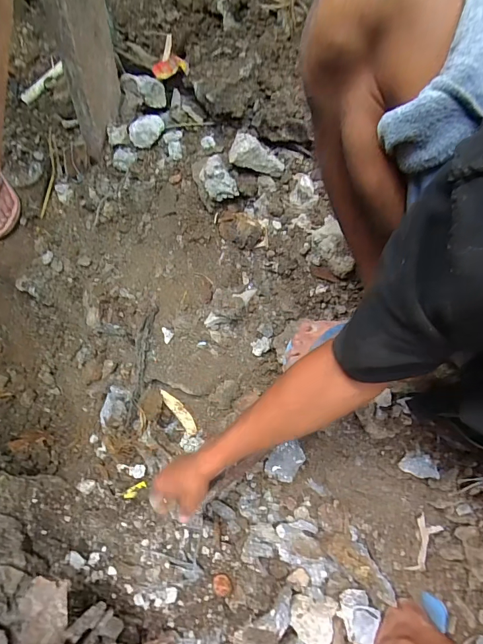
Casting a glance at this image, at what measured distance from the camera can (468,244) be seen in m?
0.217

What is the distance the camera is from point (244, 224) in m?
0.667

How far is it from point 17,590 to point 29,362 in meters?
0.572

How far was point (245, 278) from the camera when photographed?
0.681 meters

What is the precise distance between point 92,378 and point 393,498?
623mm

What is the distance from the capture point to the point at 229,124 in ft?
2.387

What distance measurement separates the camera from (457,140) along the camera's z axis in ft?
0.990

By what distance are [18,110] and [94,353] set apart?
24.83 inches

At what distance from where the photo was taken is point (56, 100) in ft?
2.811

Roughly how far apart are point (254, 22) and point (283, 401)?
0.756m

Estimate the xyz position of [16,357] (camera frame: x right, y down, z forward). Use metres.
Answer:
(-0.633, 0.099, 0.978)

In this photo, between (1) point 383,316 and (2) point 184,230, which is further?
(2) point 184,230

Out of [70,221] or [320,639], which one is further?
[70,221]

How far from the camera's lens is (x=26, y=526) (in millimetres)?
569

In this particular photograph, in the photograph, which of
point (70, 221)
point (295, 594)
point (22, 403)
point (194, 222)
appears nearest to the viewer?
point (295, 594)

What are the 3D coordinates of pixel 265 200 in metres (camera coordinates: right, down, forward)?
(0.040, -0.221, 0.694)

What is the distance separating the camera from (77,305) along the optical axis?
790 mm

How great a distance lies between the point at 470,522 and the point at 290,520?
268 millimetres

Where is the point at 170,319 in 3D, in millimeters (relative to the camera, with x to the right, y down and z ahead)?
(-137, -4, 687)

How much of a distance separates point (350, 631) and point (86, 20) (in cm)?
101.4

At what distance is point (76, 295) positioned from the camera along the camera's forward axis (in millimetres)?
786

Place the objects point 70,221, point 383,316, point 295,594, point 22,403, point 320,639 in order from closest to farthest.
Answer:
point 383,316 < point 320,639 < point 295,594 < point 70,221 < point 22,403
